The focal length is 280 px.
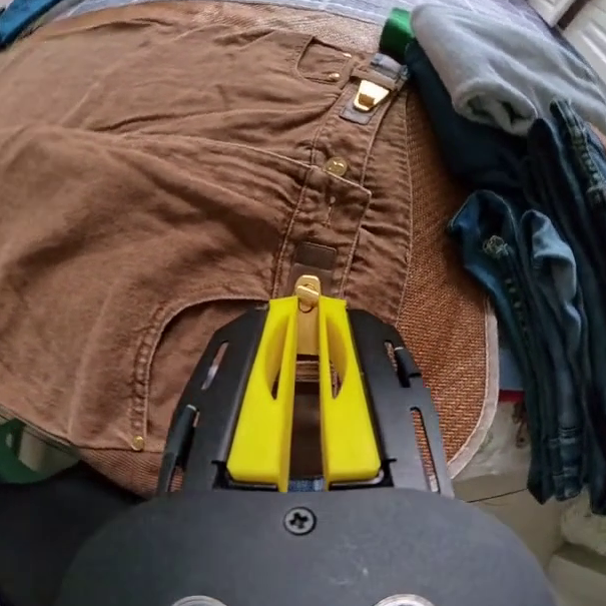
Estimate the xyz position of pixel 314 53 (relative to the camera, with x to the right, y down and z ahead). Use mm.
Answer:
(11, -429, 374)

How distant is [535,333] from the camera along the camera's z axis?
0.288 meters

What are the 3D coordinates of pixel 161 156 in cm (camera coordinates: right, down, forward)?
(-15.3, -15.5, 25.8)

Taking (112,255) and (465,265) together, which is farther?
(465,265)

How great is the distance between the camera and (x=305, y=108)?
33.3 centimetres

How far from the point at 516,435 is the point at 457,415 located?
155 mm

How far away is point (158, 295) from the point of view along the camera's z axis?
0.812 feet

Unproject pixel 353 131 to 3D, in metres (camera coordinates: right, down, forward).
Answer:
(0.062, -0.224, 0.325)

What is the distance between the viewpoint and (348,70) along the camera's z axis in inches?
14.35

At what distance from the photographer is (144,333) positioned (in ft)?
0.789

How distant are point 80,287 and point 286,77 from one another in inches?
15.73

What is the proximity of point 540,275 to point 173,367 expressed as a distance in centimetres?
41.3

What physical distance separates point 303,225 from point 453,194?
0.782 ft

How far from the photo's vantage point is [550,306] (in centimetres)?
26.1

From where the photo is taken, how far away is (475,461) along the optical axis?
0.973ft

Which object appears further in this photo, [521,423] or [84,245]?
[521,423]

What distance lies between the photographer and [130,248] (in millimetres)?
250

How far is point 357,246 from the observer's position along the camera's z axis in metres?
0.296

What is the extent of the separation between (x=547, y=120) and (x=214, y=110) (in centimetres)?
45.8

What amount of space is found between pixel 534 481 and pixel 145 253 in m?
0.633
